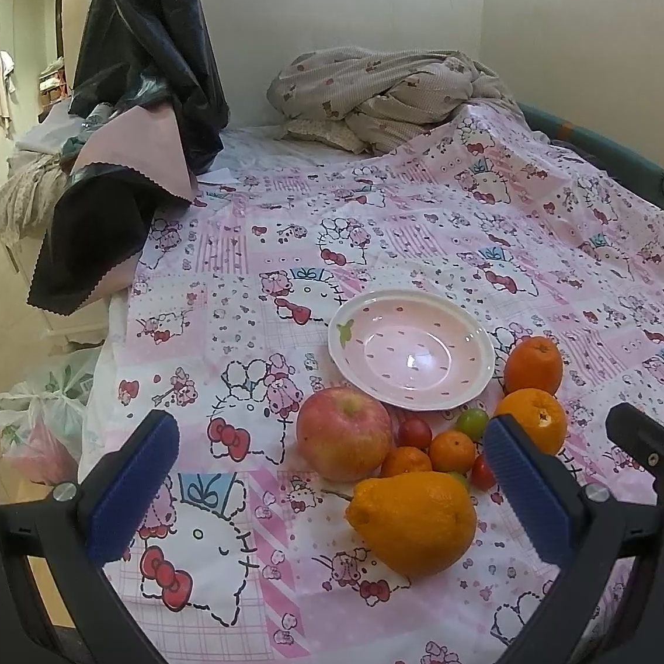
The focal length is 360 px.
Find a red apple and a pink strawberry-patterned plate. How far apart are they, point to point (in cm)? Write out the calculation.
Red apple: at (344, 432), depth: about 26.8 cm
Pink strawberry-patterned plate: at (409, 358), depth: about 42.4 cm
Difference in the image plane: about 9.1 cm
Depth difference = 42.4 - 26.8 = 15.6 cm
Total distance = sqrt(difference in the image plane^2 + depth difference^2) = sqrt(9.1^2 + 15.6^2) = 18.1 cm
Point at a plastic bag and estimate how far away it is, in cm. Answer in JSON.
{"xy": [41, 421], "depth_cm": 54.1}
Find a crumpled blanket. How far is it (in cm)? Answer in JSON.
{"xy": [375, 95], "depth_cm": 98.8}
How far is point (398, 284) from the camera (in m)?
0.535
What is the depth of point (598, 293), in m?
0.520
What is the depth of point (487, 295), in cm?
51.2
